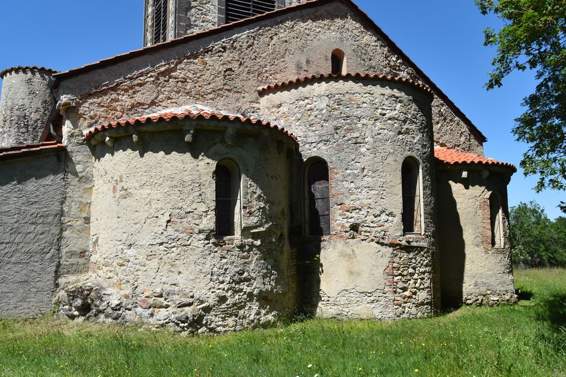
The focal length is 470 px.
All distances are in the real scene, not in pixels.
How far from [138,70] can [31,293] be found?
528 centimetres

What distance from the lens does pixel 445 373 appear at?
6033 millimetres

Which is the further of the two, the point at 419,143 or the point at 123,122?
the point at 419,143

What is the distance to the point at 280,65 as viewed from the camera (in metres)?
12.6

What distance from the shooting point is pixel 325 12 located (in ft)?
44.5

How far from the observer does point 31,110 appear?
16.7 meters

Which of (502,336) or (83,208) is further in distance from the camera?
(83,208)

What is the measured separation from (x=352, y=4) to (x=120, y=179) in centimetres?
882

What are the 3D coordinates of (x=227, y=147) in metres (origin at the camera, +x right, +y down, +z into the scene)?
(-1.07, -0.80, 9.07)

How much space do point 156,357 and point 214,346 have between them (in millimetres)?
1072

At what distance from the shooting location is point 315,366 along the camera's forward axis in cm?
644

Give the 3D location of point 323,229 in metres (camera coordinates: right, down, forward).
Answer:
(0.94, 0.94, 10.80)

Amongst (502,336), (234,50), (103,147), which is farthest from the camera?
(234,50)

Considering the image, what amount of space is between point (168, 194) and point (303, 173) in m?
3.45

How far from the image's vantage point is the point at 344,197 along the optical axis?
1046 cm

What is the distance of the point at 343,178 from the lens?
1051 cm

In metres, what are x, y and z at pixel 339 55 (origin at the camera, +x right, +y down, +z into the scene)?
(1.66, -3.88, 13.70)

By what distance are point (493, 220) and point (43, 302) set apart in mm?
11304

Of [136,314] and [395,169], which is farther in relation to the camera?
[395,169]

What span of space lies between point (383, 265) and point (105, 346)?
573 cm

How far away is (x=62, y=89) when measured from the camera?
9966mm

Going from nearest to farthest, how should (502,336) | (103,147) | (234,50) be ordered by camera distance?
1. (502,336)
2. (103,147)
3. (234,50)

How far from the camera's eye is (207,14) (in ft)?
47.5
